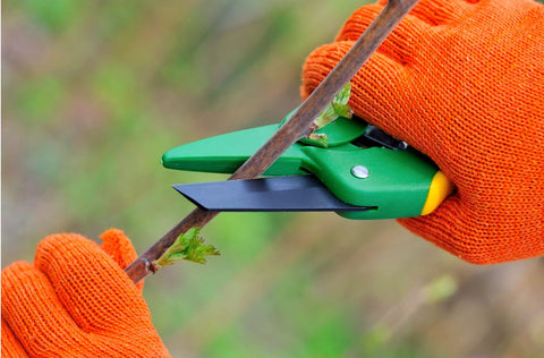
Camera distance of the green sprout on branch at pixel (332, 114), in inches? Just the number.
15.4
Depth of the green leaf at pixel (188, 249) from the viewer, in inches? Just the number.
15.2
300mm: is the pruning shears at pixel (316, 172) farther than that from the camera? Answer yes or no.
Yes
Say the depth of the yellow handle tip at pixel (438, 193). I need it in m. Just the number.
0.421
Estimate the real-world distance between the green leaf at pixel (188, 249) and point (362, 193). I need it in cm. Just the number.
6.9
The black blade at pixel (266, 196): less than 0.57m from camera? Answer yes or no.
Yes
